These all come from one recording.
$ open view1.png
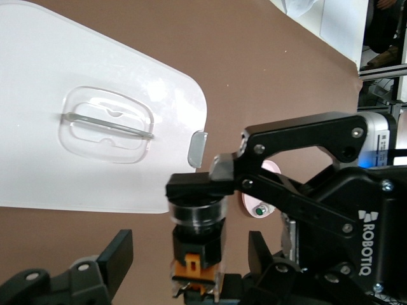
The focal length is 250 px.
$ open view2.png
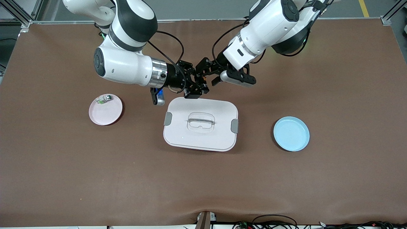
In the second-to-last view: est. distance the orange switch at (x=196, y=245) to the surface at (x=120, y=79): 27.3cm
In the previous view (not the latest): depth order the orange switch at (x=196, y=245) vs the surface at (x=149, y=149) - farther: The surface at (x=149, y=149)
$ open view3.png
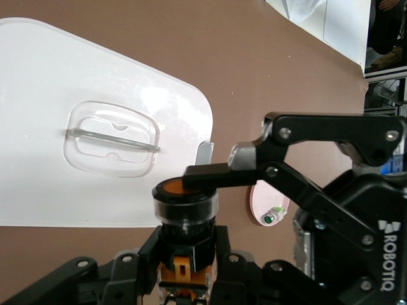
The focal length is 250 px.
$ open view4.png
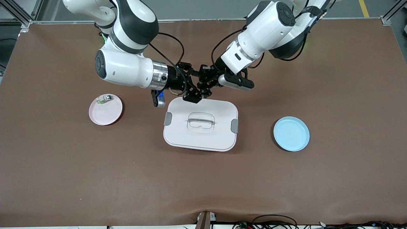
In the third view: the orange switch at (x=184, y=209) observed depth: 11.9cm
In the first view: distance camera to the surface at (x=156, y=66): 37.3cm
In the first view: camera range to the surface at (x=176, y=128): 40.1cm
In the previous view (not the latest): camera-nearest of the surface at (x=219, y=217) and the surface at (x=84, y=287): The surface at (x=84, y=287)
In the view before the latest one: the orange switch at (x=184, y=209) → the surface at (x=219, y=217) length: 56.0cm
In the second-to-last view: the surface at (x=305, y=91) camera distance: 86.0cm
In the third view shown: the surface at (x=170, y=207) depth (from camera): 11.9cm
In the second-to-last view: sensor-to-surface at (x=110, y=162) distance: 32.9cm
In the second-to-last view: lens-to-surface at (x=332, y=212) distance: 13.6cm
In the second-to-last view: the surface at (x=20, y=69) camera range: 26.7cm
